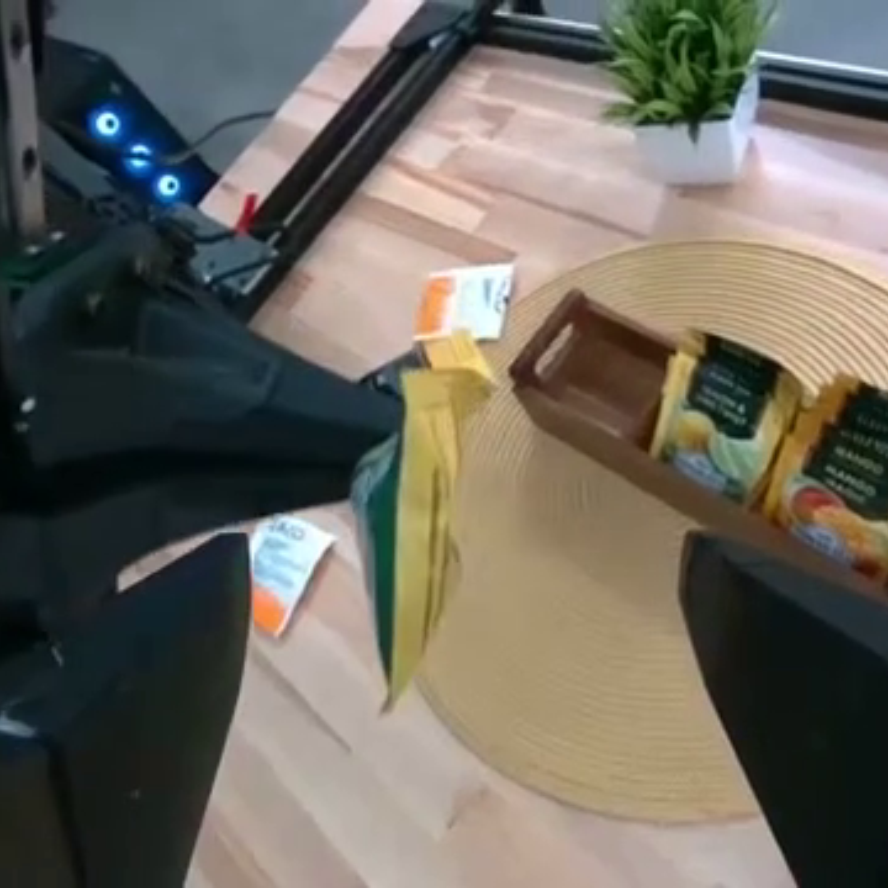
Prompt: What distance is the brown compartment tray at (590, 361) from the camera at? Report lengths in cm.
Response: approximately 53.0 centimetres

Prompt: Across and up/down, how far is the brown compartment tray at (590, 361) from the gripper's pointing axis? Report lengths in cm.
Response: 10.9 centimetres right and 8.5 centimetres down

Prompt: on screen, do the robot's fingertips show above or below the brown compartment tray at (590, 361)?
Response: below

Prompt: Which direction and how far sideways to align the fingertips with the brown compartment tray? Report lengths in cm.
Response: 10.9 centimetres right

